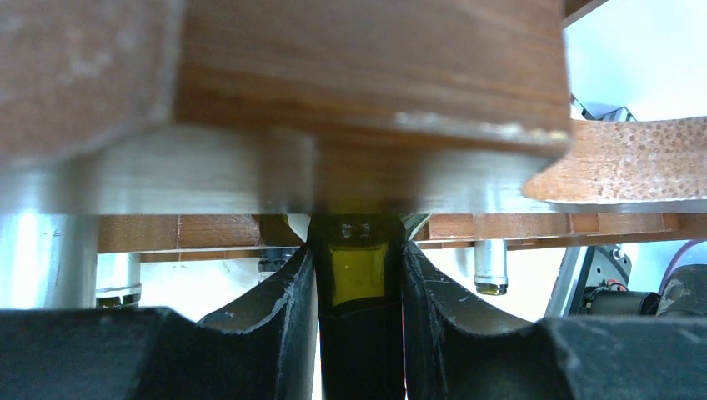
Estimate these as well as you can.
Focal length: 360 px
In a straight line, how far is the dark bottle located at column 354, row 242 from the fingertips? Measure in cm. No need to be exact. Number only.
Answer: 4
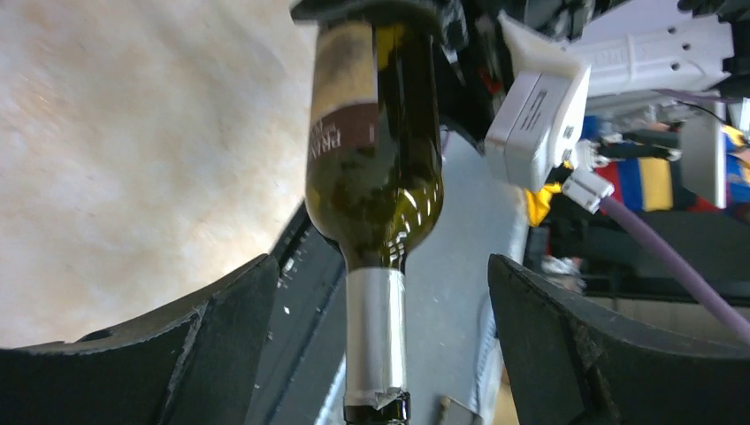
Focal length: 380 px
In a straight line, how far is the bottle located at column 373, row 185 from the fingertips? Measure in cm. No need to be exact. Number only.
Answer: 4
